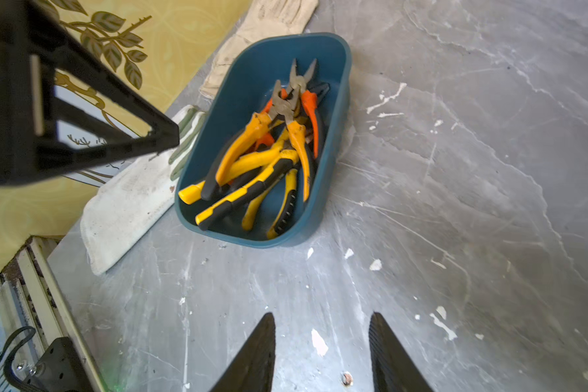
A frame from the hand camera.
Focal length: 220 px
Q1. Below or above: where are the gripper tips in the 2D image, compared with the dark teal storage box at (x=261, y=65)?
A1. below

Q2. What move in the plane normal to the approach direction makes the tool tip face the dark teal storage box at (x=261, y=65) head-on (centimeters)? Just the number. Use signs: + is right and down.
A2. [-8, -11]

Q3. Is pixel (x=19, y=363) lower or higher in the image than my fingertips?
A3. lower

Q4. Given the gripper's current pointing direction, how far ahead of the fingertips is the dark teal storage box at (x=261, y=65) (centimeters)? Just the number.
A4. 29

